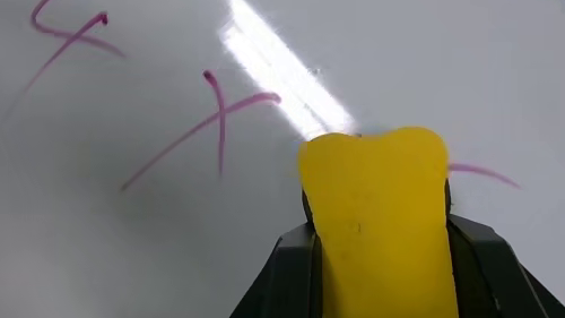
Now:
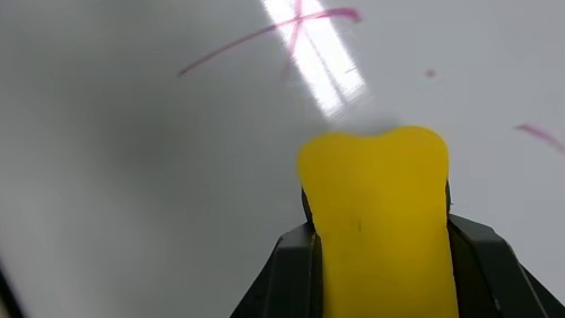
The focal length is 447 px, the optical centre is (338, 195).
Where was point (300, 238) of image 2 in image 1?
on the gripper
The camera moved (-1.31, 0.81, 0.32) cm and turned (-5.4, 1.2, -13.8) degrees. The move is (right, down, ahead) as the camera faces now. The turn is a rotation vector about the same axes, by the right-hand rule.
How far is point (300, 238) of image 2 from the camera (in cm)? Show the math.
Same point in image 1: it moves with the camera, so can't triangulate
Depth ~ 8.5 cm
